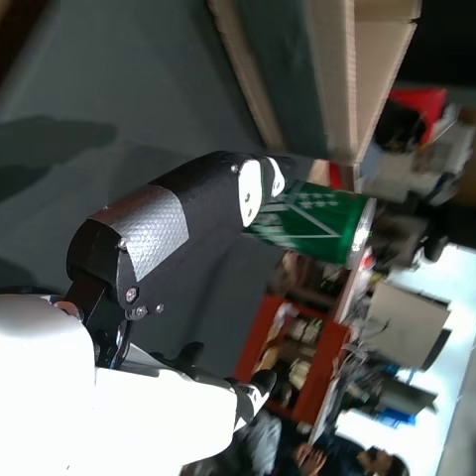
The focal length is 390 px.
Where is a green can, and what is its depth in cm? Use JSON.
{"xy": [320, 222], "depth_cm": 25.4}
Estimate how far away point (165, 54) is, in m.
0.241
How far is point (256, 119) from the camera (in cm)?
37.4
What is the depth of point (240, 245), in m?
0.434
